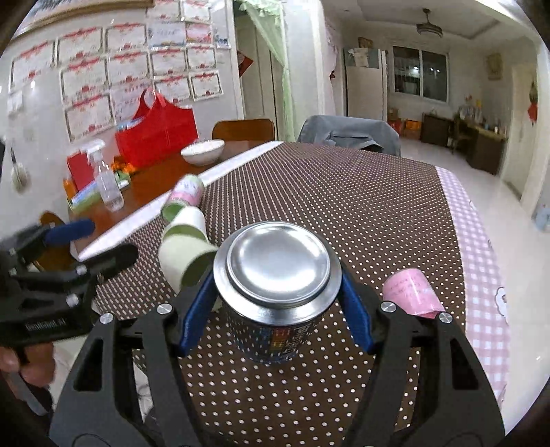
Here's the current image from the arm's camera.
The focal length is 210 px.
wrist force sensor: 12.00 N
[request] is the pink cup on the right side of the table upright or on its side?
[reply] on its side
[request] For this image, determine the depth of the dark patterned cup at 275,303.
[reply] around 80 millimetres
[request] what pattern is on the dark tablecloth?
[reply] It has rows of small light dots on a dark brown background.
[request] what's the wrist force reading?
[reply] 12.00 N
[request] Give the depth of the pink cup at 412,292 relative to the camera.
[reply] around 168 millimetres
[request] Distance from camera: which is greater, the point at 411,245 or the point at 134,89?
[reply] the point at 134,89
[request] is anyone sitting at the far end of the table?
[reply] No, nobody is sitting there.
